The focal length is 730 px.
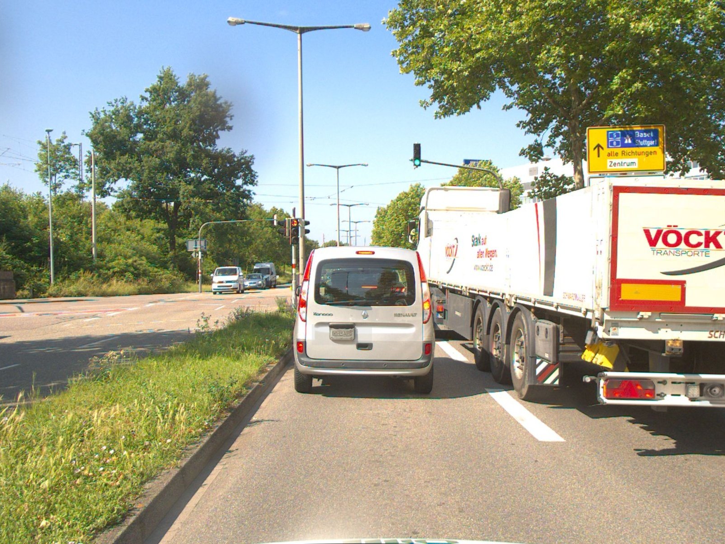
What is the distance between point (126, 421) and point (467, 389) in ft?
16.2

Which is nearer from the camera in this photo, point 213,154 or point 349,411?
point 349,411

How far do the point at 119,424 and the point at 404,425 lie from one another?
3.23 metres

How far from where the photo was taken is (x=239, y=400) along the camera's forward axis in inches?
300

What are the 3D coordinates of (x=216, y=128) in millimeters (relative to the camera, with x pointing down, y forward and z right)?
(-14067, 75485, -15055)

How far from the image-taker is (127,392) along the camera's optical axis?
281 inches

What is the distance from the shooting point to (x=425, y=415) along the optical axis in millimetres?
8155

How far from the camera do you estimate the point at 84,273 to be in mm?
50515

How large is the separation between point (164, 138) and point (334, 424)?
69.8m

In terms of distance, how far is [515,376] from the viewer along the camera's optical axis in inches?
363

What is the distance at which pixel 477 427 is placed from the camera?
723cm

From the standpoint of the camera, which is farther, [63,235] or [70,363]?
[63,235]

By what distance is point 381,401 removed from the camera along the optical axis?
8622 mm

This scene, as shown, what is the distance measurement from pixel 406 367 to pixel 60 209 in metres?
56.0

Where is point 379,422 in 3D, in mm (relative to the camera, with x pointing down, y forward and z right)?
(1462, 7490, 172)

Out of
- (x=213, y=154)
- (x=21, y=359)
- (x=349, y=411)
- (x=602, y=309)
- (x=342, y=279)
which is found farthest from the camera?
(x=213, y=154)

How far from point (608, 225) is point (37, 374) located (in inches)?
368

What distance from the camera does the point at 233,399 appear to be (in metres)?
7.27

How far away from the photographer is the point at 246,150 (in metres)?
77.6

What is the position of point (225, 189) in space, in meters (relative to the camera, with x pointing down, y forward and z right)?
(-8.25, 76.49, -14.29)

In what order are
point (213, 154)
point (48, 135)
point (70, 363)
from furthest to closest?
point (213, 154)
point (48, 135)
point (70, 363)

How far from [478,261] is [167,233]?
2657 inches

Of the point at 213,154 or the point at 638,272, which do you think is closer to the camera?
the point at 638,272
